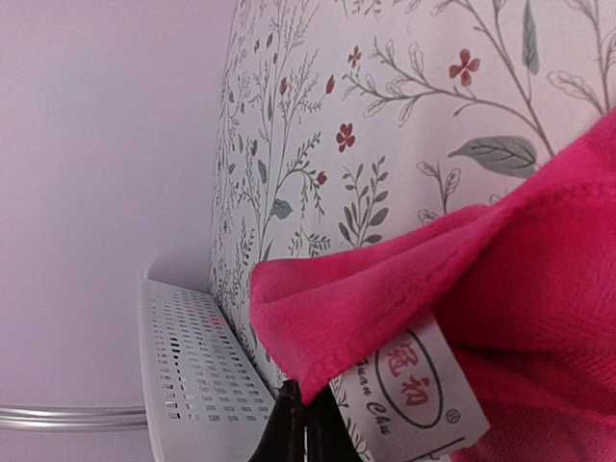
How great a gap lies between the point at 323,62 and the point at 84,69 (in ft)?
1.183

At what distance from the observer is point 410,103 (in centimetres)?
12.7

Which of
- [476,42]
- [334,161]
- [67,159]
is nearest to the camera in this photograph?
[476,42]

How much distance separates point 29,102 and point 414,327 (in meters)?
0.501

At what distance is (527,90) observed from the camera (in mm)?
80

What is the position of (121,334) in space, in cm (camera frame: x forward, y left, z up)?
(43.5, 28.3, -16.7)

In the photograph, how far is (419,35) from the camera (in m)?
0.119

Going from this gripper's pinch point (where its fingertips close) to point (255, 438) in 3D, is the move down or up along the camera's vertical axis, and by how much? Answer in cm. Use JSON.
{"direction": "down", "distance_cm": 9.1}

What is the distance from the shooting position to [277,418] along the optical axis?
2.76 inches

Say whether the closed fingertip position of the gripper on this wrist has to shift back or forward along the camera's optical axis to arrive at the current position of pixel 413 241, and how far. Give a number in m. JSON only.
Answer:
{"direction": "forward", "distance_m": 0.019}

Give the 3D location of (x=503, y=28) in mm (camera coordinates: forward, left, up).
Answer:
(84, -68, 67)

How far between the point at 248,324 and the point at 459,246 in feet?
0.877

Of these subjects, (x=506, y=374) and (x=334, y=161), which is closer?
(x=506, y=374)

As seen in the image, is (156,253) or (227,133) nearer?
(227,133)

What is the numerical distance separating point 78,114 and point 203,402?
39.0cm

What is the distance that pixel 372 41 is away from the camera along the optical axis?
14.8 cm

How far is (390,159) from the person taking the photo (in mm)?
140

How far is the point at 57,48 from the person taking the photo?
1.026ft

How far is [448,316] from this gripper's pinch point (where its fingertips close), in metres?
0.049

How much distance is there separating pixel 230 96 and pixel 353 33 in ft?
0.895

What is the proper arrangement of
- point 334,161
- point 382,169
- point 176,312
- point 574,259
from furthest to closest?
point 176,312, point 334,161, point 382,169, point 574,259

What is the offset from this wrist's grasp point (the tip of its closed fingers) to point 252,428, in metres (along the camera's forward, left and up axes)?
(0.099, 0.036, -0.086)

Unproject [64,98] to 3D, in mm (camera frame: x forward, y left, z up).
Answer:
(337, 322, 171)

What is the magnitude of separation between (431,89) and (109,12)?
458 millimetres

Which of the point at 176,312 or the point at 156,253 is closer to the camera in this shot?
the point at 176,312

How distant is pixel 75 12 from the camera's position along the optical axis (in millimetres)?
310

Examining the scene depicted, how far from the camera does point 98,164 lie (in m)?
0.380
